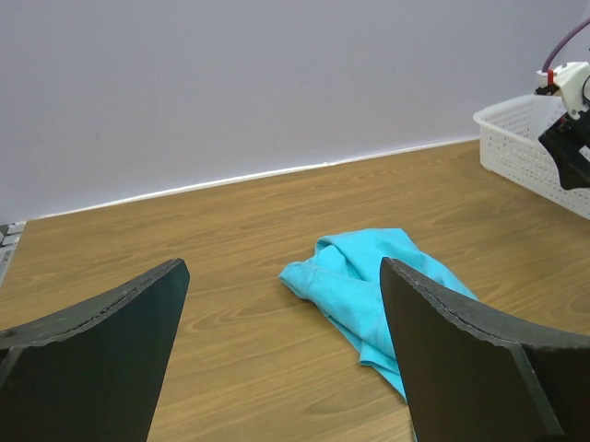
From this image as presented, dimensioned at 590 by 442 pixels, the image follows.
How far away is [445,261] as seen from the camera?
21.19 inches

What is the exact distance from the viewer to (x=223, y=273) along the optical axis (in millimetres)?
522

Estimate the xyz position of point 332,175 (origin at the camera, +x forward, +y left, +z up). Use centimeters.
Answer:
(72.2, -6.9, 10.2)

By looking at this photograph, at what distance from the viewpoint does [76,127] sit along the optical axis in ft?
1.907

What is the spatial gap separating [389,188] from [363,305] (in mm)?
320

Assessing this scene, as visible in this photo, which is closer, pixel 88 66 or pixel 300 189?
pixel 88 66

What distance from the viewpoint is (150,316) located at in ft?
0.372

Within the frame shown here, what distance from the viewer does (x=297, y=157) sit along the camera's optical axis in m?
0.748

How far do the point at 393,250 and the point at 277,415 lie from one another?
0.252 meters

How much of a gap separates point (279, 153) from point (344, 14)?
27.0 centimetres

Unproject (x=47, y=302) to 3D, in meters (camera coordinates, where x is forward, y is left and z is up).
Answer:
(0.486, 0.341, -0.104)

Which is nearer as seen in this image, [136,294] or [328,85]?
[136,294]

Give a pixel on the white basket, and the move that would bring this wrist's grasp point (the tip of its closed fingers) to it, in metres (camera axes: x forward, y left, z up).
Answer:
[522, 145], offset (0.476, -0.399, 0.159)

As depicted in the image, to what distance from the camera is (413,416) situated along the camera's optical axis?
0.111m

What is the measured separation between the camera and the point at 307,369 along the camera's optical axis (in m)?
0.409

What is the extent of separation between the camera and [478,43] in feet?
2.352

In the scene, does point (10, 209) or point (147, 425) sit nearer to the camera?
point (147, 425)

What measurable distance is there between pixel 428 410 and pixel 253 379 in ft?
1.103
